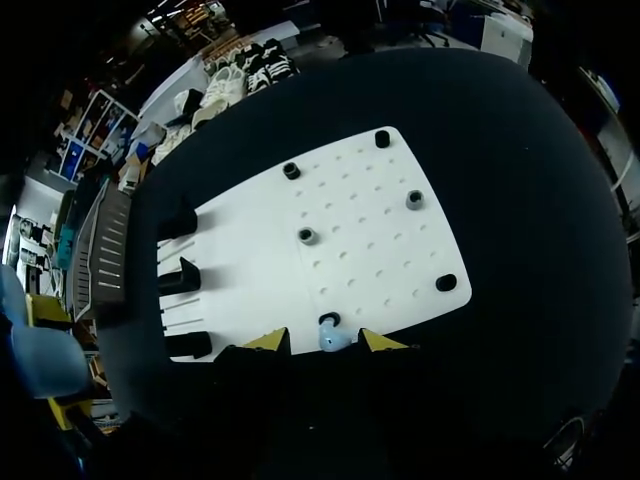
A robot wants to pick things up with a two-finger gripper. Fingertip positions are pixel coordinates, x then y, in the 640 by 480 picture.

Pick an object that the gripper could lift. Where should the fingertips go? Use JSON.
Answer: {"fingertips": [[191, 252], [198, 306]]}

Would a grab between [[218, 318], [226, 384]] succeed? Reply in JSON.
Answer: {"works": false, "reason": "slips"}

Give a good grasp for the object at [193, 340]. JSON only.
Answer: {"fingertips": [[190, 321], [199, 365]]}

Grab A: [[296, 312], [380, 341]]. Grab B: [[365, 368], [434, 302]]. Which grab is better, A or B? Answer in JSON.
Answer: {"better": "A", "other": "misses"}

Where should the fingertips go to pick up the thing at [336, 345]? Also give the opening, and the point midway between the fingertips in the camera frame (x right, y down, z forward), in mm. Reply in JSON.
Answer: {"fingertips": [[313, 341], [361, 312]], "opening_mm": 38, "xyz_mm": [8, 49, 129]}

